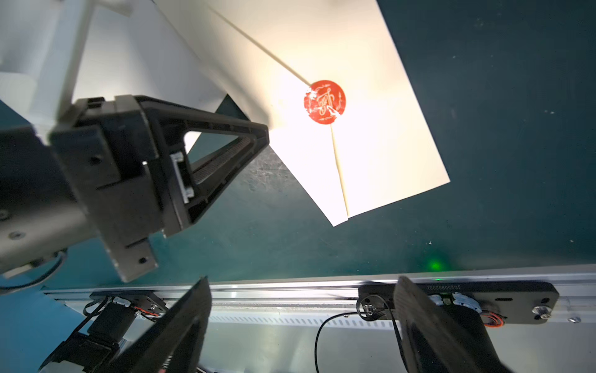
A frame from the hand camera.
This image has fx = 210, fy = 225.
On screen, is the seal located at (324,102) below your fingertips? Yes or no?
No.

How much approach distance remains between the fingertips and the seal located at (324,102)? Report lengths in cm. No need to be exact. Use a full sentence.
Counting only the direction the gripper points, the seal located at (324,102) is ahead of the jaw tips by 10 cm.

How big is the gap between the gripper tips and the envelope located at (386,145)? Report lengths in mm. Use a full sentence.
The separation between the fingertips and the envelope located at (386,145) measures 122 mm.

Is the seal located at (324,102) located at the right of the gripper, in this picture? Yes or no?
yes

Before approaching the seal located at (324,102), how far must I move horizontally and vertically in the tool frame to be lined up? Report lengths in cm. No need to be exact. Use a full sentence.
The sideways and vertical offset from the gripper's axis to the seal located at (324,102) is 2 cm right and 6 cm up.

